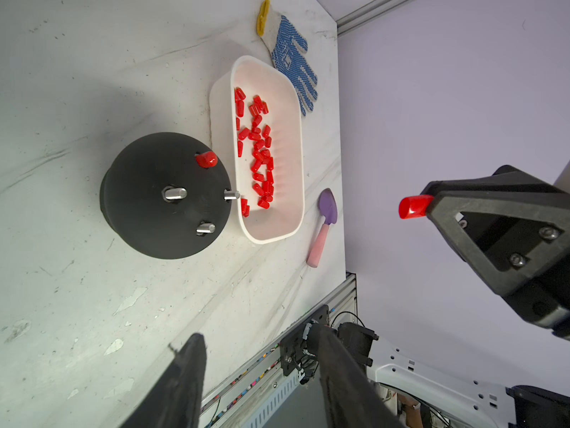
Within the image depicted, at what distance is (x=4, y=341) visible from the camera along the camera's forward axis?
182mm

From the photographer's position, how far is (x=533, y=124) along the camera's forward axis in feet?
1.804

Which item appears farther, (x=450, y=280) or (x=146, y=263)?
(x=450, y=280)

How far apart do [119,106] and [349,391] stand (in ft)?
1.020

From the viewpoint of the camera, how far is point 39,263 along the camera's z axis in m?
0.199

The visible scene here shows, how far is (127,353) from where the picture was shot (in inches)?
10.19

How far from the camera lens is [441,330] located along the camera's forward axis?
706 mm

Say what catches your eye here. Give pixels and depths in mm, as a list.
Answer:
- red cap (206, 159): 198 mm

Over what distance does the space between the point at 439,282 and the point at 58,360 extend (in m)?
0.796

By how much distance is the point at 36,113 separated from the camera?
7.69 inches

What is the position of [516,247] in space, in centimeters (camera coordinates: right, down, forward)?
(14.6, 2.0, 16.5)

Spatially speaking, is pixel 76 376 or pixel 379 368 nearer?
pixel 76 376

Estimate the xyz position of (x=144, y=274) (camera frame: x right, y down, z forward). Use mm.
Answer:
(-167, 67, 273)

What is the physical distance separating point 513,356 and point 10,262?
36.74 inches

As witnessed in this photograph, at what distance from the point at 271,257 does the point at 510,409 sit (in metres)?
0.402

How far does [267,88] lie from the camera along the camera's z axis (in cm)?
40.7

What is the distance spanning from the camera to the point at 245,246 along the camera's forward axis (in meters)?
0.410
